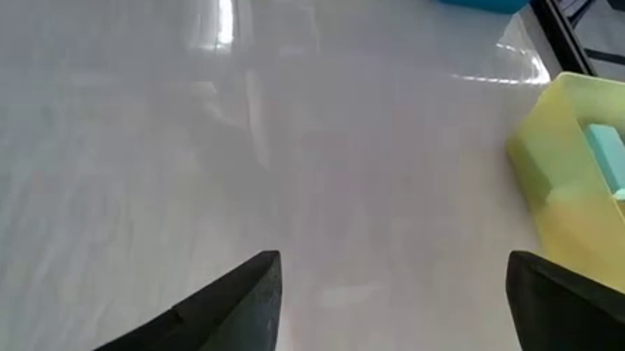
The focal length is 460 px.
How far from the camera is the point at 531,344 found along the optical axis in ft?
0.292

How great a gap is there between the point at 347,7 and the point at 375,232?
20.6 centimetres

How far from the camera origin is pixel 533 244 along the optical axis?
0.308m

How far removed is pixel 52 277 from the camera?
0.211 meters

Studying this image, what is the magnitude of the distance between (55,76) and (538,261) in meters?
0.269

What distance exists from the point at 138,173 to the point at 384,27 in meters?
0.239

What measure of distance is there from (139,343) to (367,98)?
0.288 m

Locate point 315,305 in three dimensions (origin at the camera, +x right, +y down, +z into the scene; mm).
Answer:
(2, 69, 239)

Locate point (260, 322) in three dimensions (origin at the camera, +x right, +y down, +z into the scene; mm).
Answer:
(-10, 29, 89)

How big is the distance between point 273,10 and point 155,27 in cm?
9.0

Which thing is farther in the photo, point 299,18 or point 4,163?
point 299,18

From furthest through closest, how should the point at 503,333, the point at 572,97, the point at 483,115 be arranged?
the point at 483,115
the point at 572,97
the point at 503,333

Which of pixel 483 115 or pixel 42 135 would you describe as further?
pixel 483 115

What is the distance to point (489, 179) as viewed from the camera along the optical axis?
0.329 metres

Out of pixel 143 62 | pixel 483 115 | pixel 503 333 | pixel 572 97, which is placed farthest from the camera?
pixel 483 115

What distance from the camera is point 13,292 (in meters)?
0.203

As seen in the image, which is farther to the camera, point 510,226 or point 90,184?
point 510,226

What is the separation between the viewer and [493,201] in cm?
31.9

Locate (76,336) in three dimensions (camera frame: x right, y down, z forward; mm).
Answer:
(-102, 70, 201)

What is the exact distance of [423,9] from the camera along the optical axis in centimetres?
42.0

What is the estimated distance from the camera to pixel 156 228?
23.7 cm

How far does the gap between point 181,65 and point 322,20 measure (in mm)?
124

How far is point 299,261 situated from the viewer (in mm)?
251
